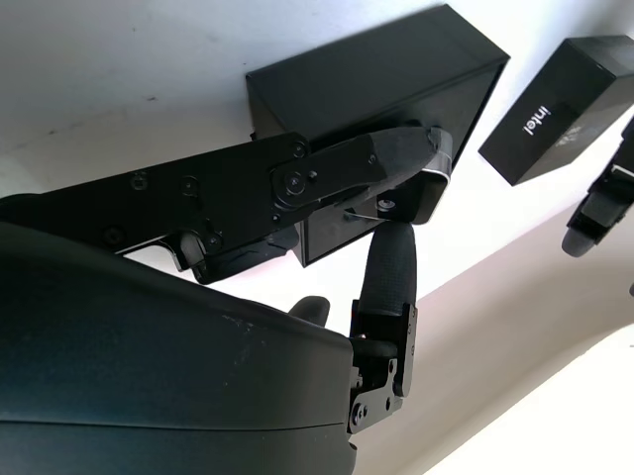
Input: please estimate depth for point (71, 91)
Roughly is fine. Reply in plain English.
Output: It's roughly 103 millimetres from the lens.
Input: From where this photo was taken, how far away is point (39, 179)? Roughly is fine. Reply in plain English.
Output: Approximately 118 millimetres.
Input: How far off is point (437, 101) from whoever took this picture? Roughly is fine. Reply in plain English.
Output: About 133 millimetres.
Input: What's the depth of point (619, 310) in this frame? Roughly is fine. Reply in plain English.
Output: It's roughly 757 millimetres from the lens.
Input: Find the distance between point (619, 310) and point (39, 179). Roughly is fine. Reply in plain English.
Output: About 937 millimetres, straight-line.
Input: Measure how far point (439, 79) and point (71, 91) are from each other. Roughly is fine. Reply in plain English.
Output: About 109 millimetres, straight-line.
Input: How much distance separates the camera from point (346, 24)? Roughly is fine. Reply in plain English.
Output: Its depth is about 136 millimetres.
